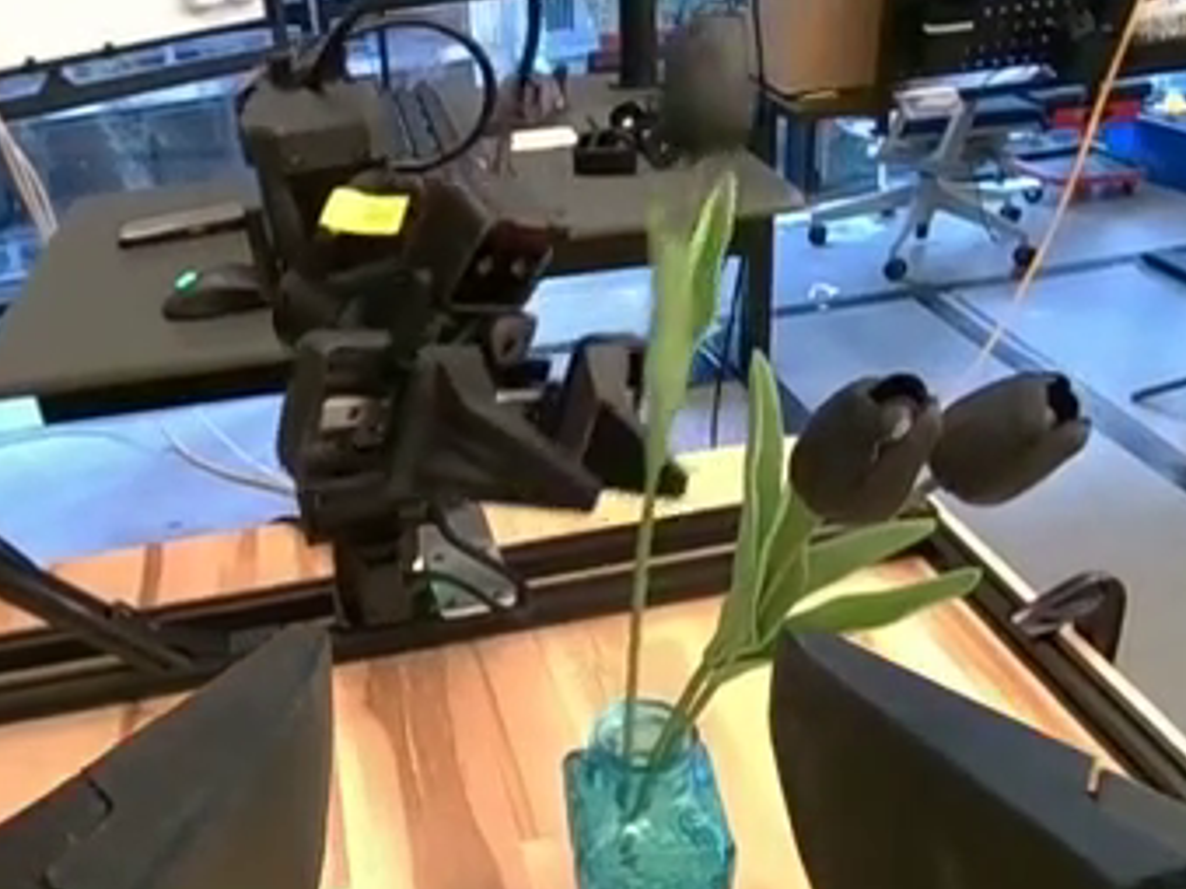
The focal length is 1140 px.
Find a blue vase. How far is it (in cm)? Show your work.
Pixel: (655, 852)
Edge pixels: (575, 845), (727, 826)
Apparent size = sqrt((727 - 575)^2 + (845 - 826)^2) = 153 px
Real size: about 6.4 cm
Distance = focal length * real size / apparent size = 1140 * 6.4 / 153 = 47.7 cm
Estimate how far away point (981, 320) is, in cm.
312.4
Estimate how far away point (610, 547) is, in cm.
79.9
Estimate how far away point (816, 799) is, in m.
0.10
